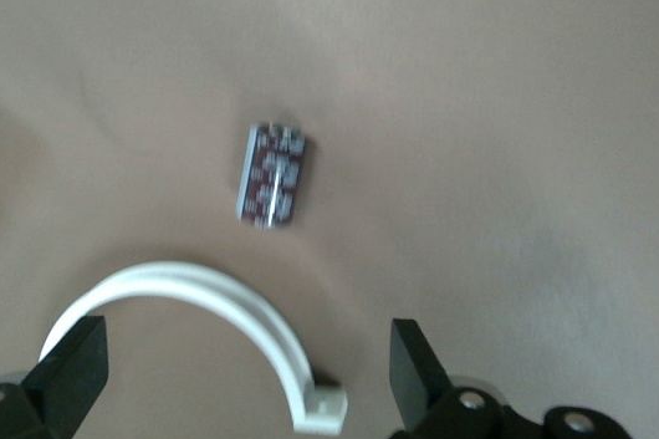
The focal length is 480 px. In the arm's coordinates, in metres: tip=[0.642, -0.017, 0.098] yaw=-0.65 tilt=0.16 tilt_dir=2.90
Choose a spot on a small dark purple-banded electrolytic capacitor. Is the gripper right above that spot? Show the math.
Small dark purple-banded electrolytic capacitor: pixel (275, 174)
Where the gripper would land: (287, 247)
Error right in the image ≈ -0.002 m
Error up in the image ≈ 0.045 m
Image right, in the arm's axes = (cos(yaw), sin(yaw)) = (cos(-0.65), sin(-0.65)) = (0.796, -0.605)
Image up, in the arm's axes = (-sin(yaw), cos(yaw)) = (0.605, 0.796)
Move = error right · image right + error up · image up = -0.002 · (0.796, -0.605) + 0.045 · (0.605, 0.796) = (0.026, 0.037) m
Target = tip + move = (0.642, -0.017) + (0.026, 0.037) = (0.668, 0.020) m
Distance to move = √(0.026² + 0.037²) = 0.045 m
Lined up (within 0.02 m)? 0.045 ≥ 0.02, so no
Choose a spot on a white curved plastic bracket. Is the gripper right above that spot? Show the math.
White curved plastic bracket: pixel (213, 301)
Where the gripper would land: (287, 247)
Error right in the image ≈ -0.038 m
Error up in the image ≈ -0.025 m
Image right, in the arm's axes = (cos(yaw), sin(yaw)) = (cos(-0.65), sin(-0.65)) = (0.796, -0.605)
Image up, in the arm's axes = (-sin(yaw), cos(yaw)) = (0.605, 0.796)
Move = error right · image right + error up · image up = -0.038 · (0.796, -0.605) + (-0.025) · (0.605, 0.796) = (-0.045, 0.003) m
Target = tip + move = (0.642, -0.017) + (-0.045, 0.003) = (0.597, -0.014) m
Distance to move = √((-0.045)² + 0.003²) = 0.045 m
Lined up (within 0.02 m)? 0.045 ≥ 0.02, so no
